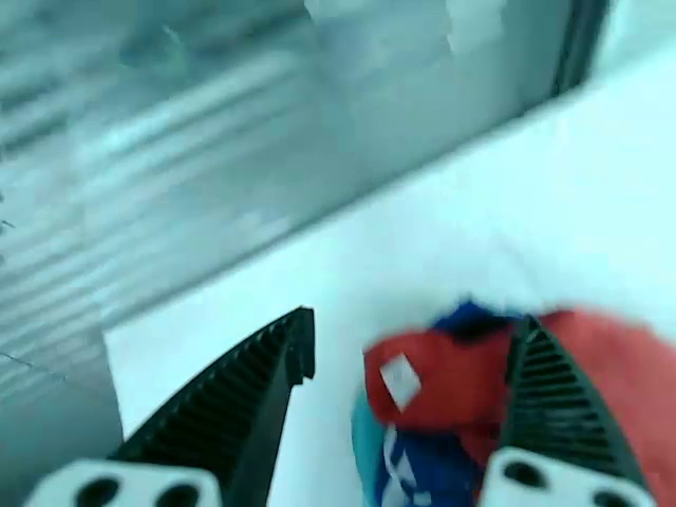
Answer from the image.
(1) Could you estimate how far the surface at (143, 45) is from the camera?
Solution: The estimated depth of the surface at (143, 45) from the camera is 264 mm.
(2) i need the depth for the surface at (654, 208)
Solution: Seen from the camera, the surface at (654, 208) lies at a depth of 348 mm.
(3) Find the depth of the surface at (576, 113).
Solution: The surface at (576, 113) lies at roughly 405 mm from the camera.
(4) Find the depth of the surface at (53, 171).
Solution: The distance between the camera and the surface at (53, 171) comes out to 298 mm.
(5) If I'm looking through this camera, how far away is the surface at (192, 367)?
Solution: The surface at (192, 367) sits 347 mm from the camera.
